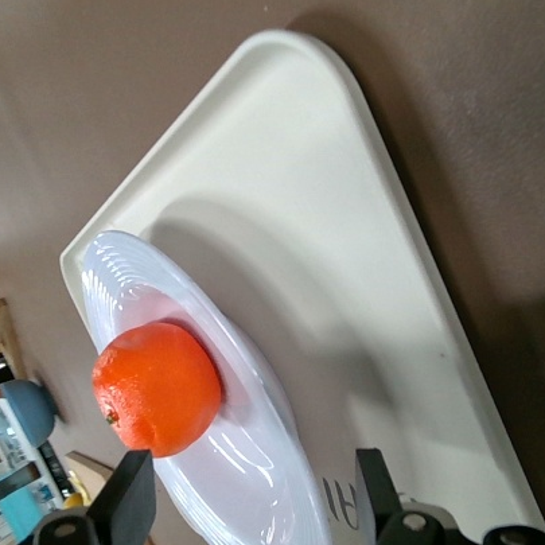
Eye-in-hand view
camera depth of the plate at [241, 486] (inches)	12
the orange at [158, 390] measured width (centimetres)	6
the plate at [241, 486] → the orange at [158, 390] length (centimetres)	9
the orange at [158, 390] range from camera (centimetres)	27
